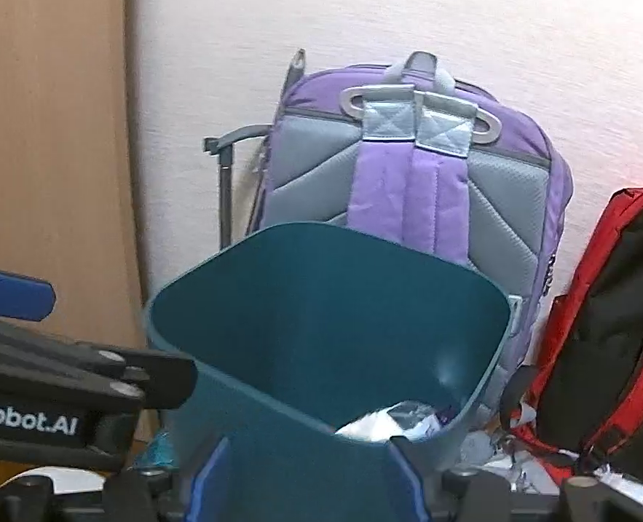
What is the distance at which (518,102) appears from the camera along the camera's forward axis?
589 mm

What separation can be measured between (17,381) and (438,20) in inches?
24.35

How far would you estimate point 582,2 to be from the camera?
19.92 inches

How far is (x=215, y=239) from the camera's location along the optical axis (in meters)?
0.874

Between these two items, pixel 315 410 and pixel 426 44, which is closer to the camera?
pixel 315 410

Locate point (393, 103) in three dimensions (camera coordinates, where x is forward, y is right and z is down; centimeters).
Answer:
(47.9, 6.5, -14.5)

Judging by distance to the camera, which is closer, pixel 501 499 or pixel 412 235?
pixel 501 499

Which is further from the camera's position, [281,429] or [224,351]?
[224,351]

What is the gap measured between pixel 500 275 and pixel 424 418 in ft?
0.521

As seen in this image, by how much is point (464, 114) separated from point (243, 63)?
384 mm

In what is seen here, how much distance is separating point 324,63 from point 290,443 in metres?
0.532

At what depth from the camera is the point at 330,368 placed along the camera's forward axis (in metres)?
0.522

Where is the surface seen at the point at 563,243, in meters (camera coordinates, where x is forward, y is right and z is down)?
(0.626, 0.299, -0.027)

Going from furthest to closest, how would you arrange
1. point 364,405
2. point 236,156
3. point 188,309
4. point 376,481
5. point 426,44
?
point 236,156 → point 426,44 → point 364,405 → point 188,309 → point 376,481

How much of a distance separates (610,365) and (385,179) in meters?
0.328

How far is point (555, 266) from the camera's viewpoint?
0.635m

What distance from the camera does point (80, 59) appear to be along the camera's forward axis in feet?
2.283

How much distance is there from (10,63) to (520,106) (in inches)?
29.12

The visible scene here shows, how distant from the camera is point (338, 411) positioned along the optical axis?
1.754ft

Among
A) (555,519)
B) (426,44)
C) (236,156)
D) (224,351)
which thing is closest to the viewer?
(555,519)

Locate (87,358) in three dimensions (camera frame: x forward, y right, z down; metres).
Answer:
(0.123, -0.057, 0.023)

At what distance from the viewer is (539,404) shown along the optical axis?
587mm

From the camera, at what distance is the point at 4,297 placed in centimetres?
18.1
